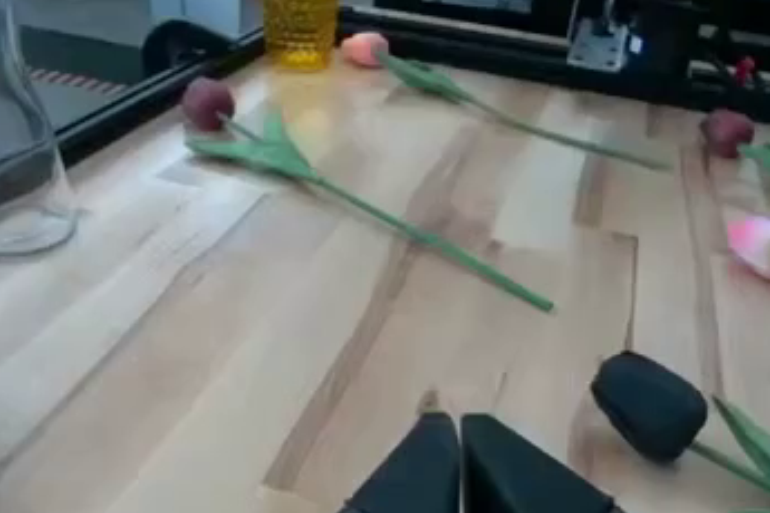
If an object sitting exactly at the photo's centre swapped places with the dark bud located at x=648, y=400, which way would that object move, right or left? -> right
Counting the dark bud and the pink tulip located at x=768, y=244, how many lie further right in the image than the pink tulip located at x=768, y=244: none or one? -> none
Looking from the camera, should the label 'the pink tulip located at x=768, y=244 is on the left of the maroon tulip located at x=206, y=101' be rejected? -> yes
Of the statements the maroon tulip located at x=206, y=101 is nearer or the dark bud is nearer, regarding closeness to the lens, which one holds? -> the dark bud is nearer
Starting at the middle of the photo, does the path to the maroon tulip located at x=206, y=101 head towards or away from the left border? -> towards
A helper must lay a rope straight from the camera to one object. Which requires the longest rope, the dark bud or the maroon tulip located at x=206, y=101? -> the maroon tulip
